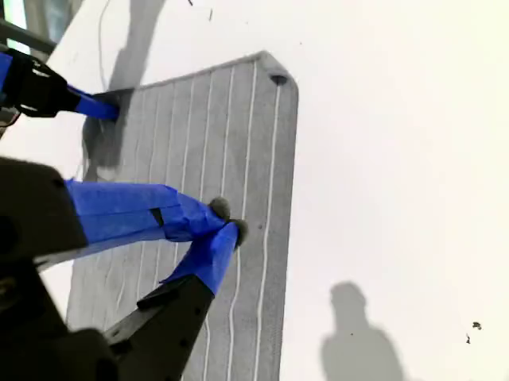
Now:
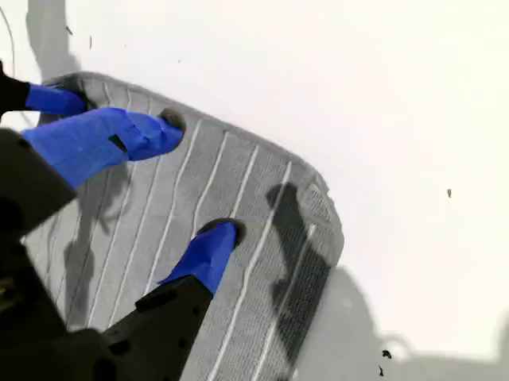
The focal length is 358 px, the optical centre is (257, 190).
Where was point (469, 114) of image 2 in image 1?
out of view
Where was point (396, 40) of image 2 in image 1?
out of view
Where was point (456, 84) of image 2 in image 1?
out of view
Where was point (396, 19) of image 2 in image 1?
out of view
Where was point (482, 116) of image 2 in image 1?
out of view
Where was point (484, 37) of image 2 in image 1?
out of view
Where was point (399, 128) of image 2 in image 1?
out of view
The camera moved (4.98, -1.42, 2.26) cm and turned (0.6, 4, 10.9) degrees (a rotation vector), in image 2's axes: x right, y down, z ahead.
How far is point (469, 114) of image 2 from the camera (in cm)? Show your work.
Same point in image 1: out of view, so can't triangulate
Depth ≈ 13.9 cm
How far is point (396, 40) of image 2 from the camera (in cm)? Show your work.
Same point in image 1: out of view, so can't triangulate
Depth ≈ 15.7 cm
